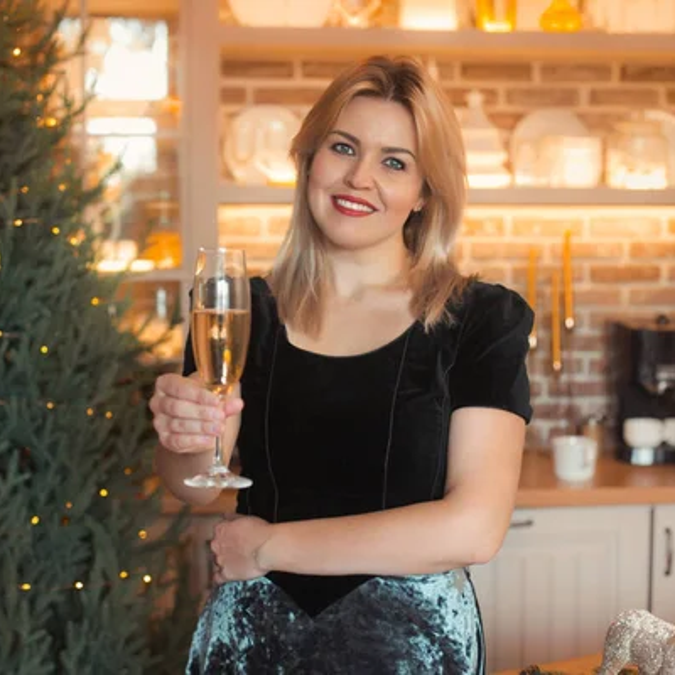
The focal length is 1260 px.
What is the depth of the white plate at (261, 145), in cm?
354.7
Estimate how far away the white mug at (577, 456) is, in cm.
335.5
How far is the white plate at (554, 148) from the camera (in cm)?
376.6
